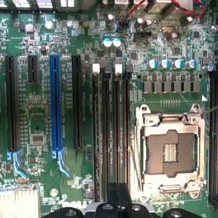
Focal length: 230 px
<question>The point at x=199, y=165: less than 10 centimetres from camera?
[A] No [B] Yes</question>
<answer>A</answer>
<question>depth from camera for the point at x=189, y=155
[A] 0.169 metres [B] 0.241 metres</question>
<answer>B</answer>
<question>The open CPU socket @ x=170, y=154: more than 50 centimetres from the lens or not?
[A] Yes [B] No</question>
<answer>B</answer>
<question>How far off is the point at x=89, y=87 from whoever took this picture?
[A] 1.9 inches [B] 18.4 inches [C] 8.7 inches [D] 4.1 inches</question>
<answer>C</answer>
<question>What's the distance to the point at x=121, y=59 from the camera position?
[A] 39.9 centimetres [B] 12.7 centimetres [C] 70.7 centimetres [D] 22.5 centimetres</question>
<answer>D</answer>
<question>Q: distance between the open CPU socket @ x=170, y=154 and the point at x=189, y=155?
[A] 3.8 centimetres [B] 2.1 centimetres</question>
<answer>B</answer>
